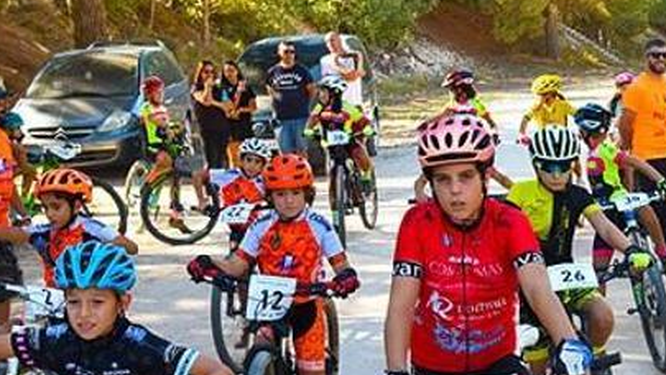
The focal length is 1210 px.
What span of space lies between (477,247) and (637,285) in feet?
12.9

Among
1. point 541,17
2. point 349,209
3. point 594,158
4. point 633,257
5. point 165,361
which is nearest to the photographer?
point 165,361

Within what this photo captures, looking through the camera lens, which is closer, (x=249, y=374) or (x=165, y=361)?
(x=165, y=361)

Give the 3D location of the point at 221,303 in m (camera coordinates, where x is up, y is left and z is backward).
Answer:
(-0.77, 0.75, -8.08)

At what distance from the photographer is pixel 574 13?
175ft

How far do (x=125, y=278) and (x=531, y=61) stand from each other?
46411 millimetres

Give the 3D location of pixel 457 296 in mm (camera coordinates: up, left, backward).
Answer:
(-389, -445, -4313)

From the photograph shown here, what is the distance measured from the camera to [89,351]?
421 cm

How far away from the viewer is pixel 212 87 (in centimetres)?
1457

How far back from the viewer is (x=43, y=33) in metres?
31.7

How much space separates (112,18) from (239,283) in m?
27.9

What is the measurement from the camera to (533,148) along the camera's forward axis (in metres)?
6.21

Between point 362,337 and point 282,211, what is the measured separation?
2735 mm

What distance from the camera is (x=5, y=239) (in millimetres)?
7744

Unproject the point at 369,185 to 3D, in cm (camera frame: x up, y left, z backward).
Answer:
(3, -39, -1308)

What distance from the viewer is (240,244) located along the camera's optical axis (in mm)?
6395

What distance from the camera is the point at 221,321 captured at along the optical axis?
8070 millimetres

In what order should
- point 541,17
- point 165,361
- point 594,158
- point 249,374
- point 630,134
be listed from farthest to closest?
point 541,17 → point 630,134 → point 594,158 → point 249,374 → point 165,361

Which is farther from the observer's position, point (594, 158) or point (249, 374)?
point (594, 158)

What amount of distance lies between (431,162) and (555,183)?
2.14 m

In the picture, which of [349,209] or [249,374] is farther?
[349,209]

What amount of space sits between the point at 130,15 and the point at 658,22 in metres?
41.3

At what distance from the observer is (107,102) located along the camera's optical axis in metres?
17.7
